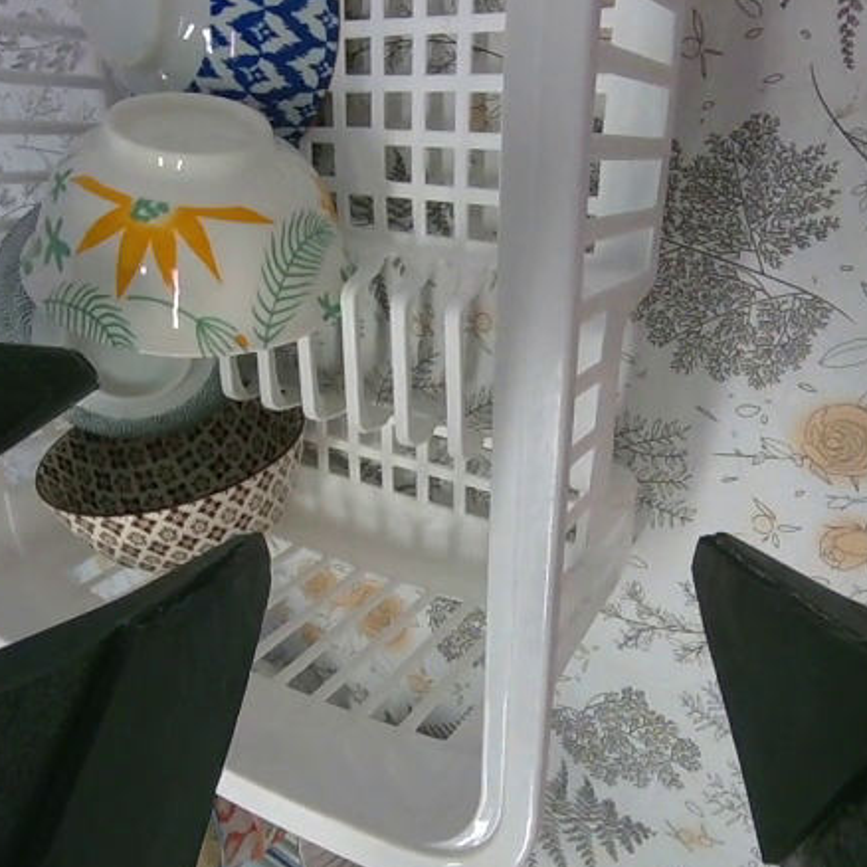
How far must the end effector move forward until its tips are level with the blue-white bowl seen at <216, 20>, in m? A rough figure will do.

0.21m

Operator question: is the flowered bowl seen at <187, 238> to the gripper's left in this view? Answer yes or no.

Yes

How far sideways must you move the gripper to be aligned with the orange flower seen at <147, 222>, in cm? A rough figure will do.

11cm left

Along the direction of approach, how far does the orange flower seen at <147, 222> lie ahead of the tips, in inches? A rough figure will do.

5in

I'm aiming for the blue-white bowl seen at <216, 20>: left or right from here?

Left

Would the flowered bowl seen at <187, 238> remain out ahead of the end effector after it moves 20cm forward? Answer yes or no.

No

